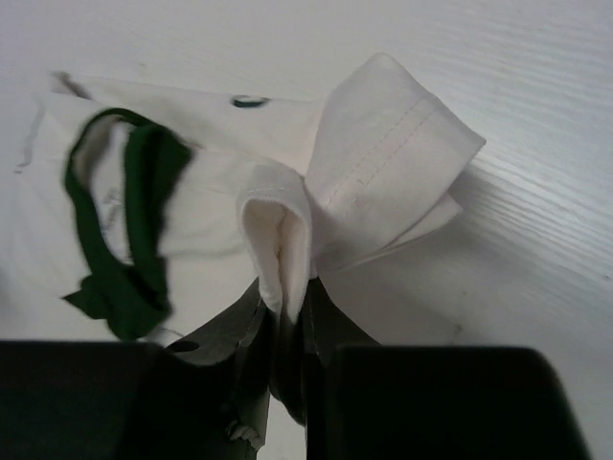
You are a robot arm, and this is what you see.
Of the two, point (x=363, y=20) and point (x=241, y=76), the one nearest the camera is point (x=363, y=20).
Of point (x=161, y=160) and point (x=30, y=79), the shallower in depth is point (x=161, y=160).
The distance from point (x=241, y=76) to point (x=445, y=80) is 0.139 meters.
